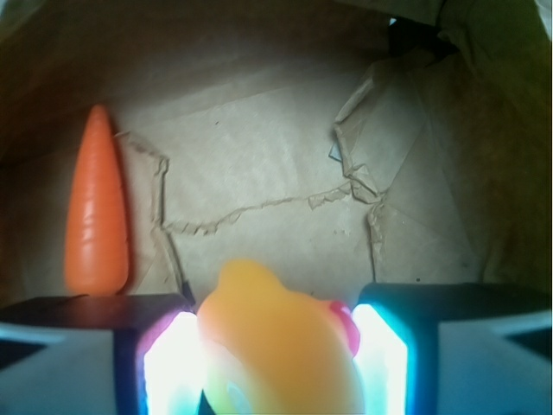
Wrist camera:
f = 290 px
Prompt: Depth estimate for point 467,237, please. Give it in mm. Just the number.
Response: 153

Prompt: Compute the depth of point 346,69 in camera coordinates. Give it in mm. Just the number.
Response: 159

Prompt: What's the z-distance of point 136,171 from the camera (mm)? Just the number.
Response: 160

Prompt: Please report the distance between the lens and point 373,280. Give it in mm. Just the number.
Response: 154

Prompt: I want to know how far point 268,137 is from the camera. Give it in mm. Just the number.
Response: 161

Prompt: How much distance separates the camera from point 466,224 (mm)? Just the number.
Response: 153

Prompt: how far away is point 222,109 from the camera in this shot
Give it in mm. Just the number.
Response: 162

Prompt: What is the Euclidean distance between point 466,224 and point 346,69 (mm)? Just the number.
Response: 110

